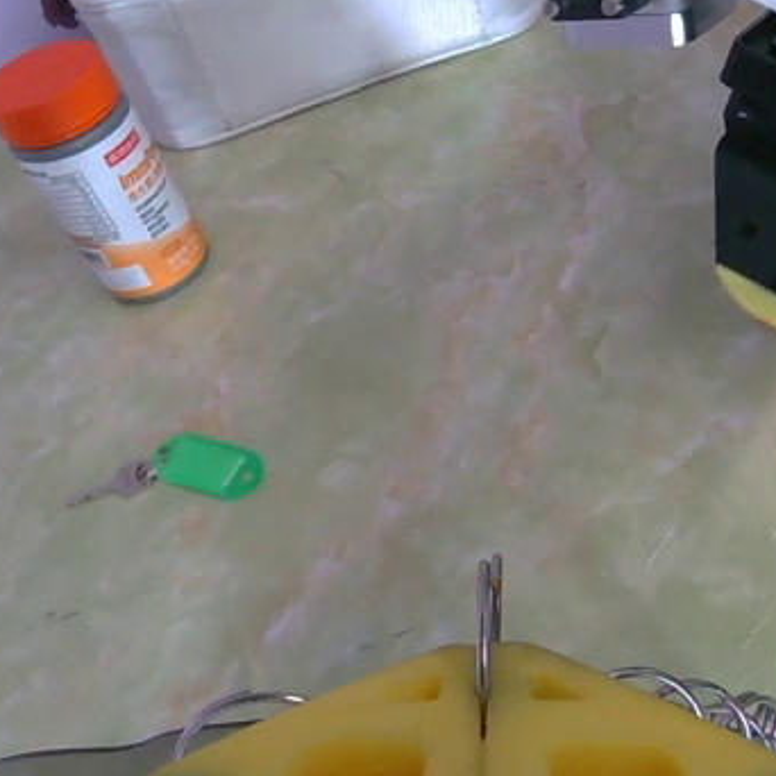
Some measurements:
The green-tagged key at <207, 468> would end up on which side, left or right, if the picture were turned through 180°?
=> Right
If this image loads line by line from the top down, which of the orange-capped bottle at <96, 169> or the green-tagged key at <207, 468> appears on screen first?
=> The orange-capped bottle
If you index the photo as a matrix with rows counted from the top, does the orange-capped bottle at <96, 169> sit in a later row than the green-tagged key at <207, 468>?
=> No
